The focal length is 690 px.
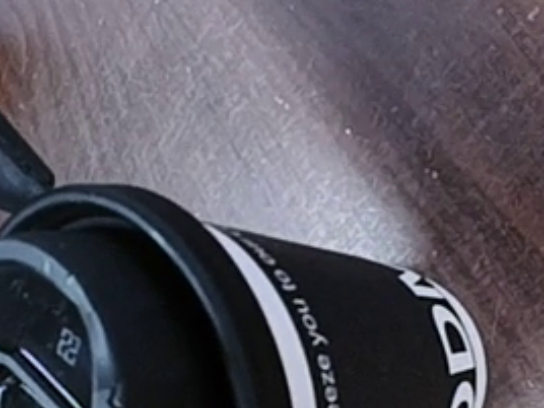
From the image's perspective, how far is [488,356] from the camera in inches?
7.18

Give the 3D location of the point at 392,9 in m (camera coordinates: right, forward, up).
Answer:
(0.039, 0.214, 0.063)

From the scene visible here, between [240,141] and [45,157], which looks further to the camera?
[45,157]

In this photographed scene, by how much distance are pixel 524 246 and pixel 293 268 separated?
3.24 inches

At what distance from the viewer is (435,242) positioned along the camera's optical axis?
197mm

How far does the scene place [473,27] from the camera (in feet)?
0.637

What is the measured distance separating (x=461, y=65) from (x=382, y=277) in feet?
0.244

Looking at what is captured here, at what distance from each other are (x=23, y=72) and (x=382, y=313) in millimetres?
304

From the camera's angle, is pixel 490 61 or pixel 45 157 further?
pixel 45 157

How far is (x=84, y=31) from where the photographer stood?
335 millimetres

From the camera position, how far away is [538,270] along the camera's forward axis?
17.5cm

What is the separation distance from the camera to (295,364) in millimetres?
108

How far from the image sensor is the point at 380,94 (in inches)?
8.44

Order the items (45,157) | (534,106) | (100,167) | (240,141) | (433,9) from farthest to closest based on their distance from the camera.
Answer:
(45,157), (100,167), (240,141), (433,9), (534,106)

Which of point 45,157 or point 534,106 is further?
point 45,157

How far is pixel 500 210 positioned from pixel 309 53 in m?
0.089

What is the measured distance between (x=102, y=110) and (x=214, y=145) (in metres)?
0.081

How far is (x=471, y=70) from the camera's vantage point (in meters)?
0.194

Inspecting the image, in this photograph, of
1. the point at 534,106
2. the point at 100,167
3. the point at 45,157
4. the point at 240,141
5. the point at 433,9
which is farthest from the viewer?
the point at 45,157

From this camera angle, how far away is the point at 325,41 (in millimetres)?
231

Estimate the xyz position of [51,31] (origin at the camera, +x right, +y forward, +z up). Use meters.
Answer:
(-0.119, 0.358, 0.096)

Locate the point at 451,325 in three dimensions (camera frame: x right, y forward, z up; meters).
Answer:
(0.047, 0.172, -0.031)
